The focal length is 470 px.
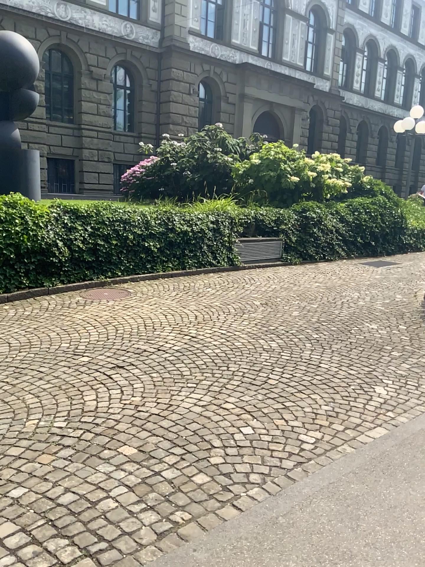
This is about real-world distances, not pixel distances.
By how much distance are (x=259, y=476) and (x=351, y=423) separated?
3.48 ft

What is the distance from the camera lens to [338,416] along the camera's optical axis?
3.41 m

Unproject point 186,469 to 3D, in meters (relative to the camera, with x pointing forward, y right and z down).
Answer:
(2.58, -0.14, 1.05)

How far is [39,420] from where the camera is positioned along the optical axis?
10.4ft

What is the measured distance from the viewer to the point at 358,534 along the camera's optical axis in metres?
2.12

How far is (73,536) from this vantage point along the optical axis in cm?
201

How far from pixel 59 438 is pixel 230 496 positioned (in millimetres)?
1163

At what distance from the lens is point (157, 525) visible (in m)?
2.11

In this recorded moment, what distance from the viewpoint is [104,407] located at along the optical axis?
3.40 meters

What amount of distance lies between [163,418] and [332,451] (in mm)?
1115

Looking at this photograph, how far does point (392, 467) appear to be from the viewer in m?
2.74

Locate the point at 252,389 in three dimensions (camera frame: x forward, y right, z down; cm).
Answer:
(381, 33, 91)

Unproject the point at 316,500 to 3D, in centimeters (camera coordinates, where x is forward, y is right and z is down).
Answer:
(237, 53, 112)

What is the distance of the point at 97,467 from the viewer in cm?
256

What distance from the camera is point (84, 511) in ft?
7.15
